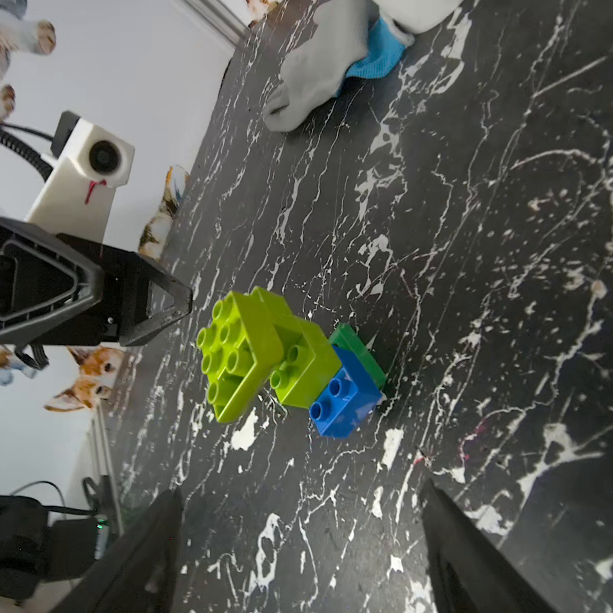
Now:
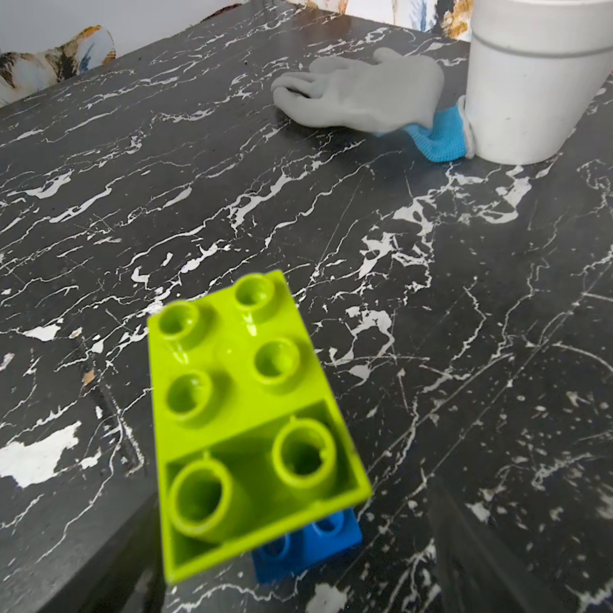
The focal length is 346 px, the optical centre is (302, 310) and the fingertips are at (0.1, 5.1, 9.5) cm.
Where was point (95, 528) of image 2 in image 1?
[280, 454]
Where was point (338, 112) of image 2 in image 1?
[302, 105]
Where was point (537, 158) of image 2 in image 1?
out of view
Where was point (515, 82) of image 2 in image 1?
out of view
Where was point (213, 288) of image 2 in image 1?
[284, 292]
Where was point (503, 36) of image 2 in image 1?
out of view
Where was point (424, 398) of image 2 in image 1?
[421, 280]
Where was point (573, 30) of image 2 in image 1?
out of view
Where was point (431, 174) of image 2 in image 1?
[388, 87]
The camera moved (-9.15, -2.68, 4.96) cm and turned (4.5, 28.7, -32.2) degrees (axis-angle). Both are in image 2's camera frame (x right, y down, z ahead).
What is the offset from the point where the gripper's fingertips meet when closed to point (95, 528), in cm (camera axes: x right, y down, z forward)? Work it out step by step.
In image 1: (280, 454)
Lens distortion: small, but non-square pixels can throw off triangulation
Estimated depth ~ 14.1 cm
Right of the camera ~ -8.4 cm
Down from the camera ~ 8.3 cm
From the fingertips = (right, down, depth) - fingertips = (-8.4, 8.3, 14.1) - (0.1, 5.1, 9.5) = (-8.5, 3.2, 4.6) cm
Would closing now pinch that exact spot? no
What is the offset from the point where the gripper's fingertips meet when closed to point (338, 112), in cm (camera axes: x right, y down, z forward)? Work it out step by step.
In image 1: (302, 105)
Lens distortion: small, but non-square pixels can throw off triangulation
Estimated depth ~ 26.7 cm
Right of the camera ~ 2.8 cm
Down from the camera ~ -14.3 cm
From the fingertips = (right, down, depth) - fingertips = (2.8, -14.3, 26.7) - (0.1, 5.1, 9.5) = (2.7, -19.4, 17.2) cm
Would closing now pinch that exact spot? no
